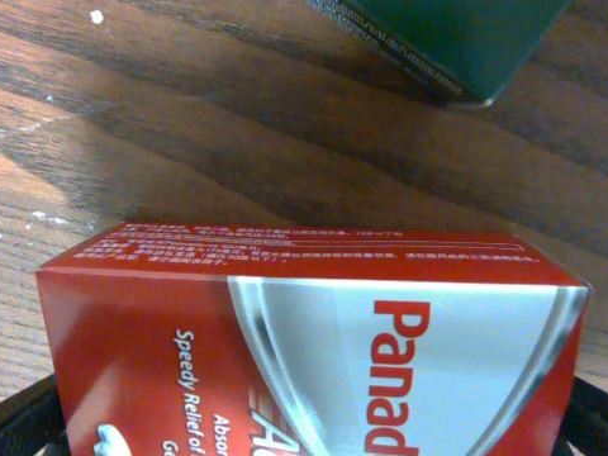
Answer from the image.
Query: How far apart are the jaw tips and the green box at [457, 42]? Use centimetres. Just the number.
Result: 7.5
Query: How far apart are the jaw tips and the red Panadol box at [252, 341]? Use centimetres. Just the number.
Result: 3.6
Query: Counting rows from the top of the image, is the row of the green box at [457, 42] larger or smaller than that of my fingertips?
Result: smaller
